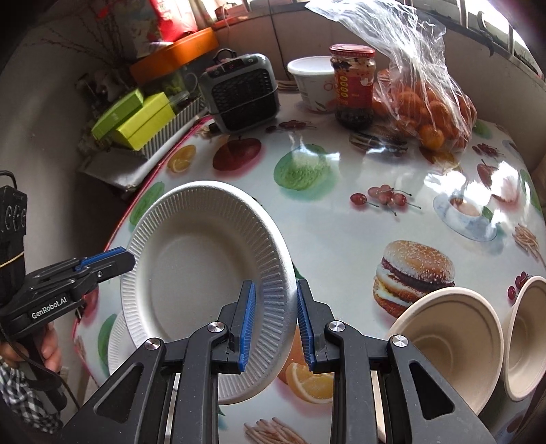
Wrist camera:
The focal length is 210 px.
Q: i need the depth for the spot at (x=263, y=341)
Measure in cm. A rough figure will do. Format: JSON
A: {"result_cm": 11}
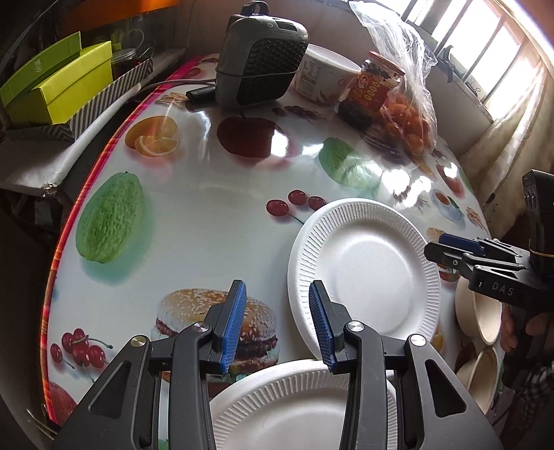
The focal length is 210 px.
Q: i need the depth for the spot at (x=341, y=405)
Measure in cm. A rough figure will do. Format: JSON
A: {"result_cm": 12}
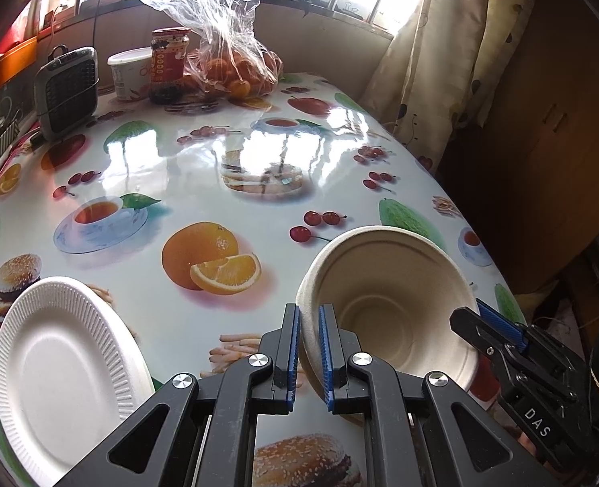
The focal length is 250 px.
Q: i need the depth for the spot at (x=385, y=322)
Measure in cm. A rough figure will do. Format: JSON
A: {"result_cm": 17}
